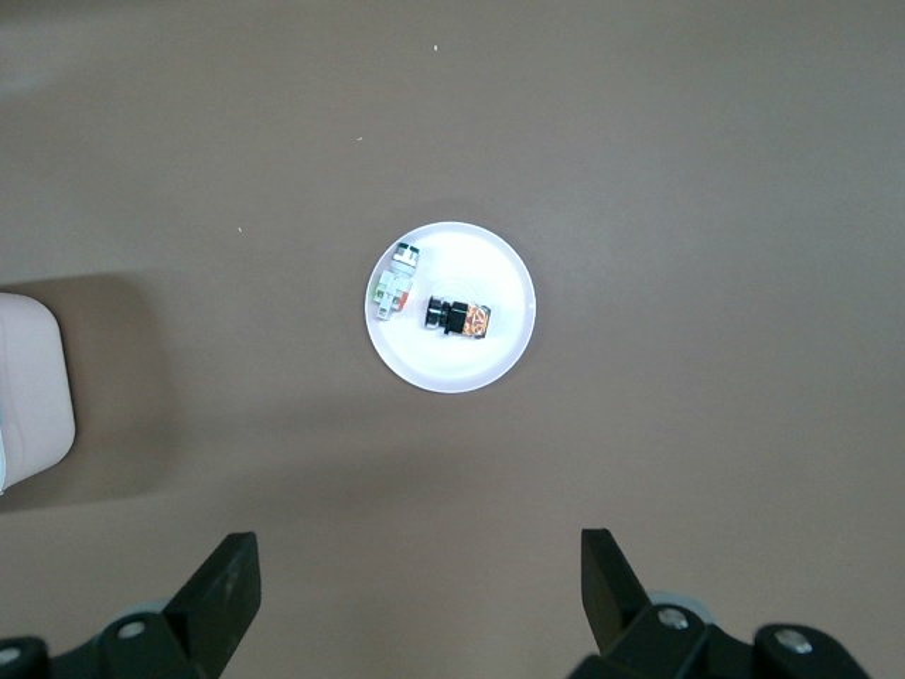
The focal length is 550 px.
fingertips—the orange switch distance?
My estimate: 0.430 m.
